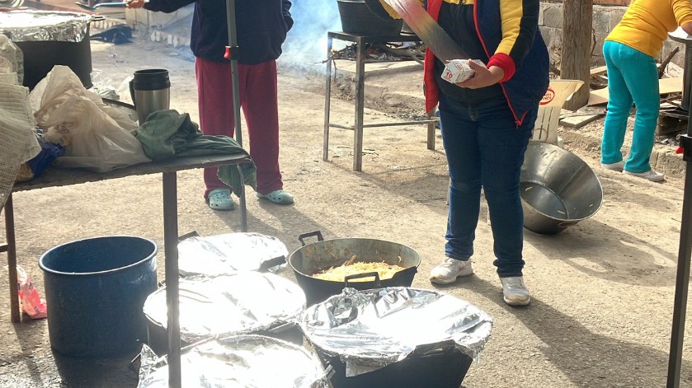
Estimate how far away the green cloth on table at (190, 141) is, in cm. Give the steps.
Endpoints: (135, 131), (256, 179)
Actual span ≈ 40.8 cm
Span in the image = sqrt((256 - 135)^2 + (179 - 131)^2) = 130 px
Focal length ≈ 760 px
Depth = focal length * actual span / span in the image = 760 * 40.8 / 130 = 238.5 cm
